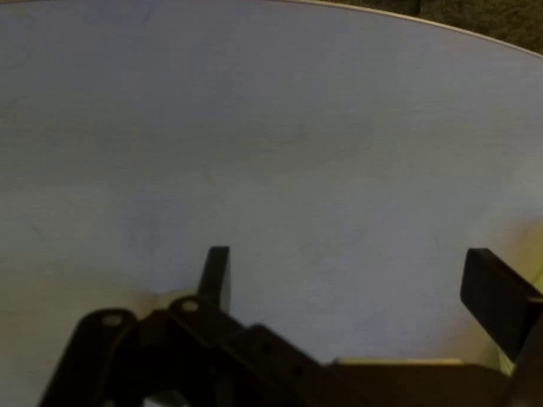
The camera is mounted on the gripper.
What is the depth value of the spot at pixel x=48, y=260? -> Around 209 millimetres.
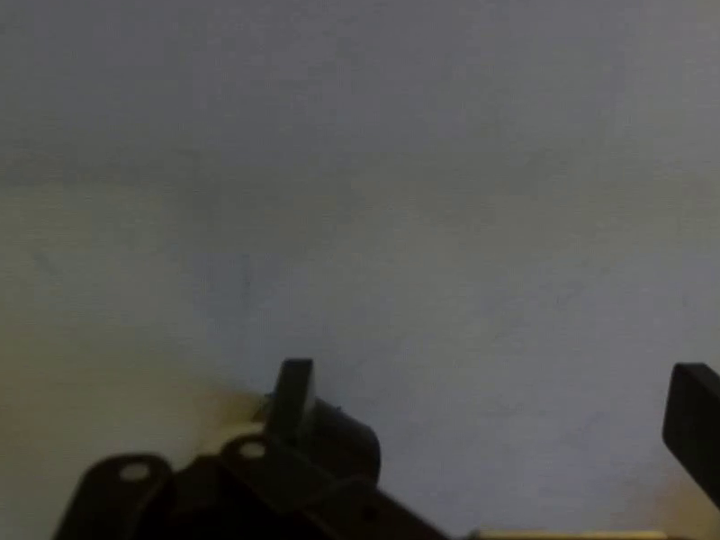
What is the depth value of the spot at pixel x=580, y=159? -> Around 221 millimetres.
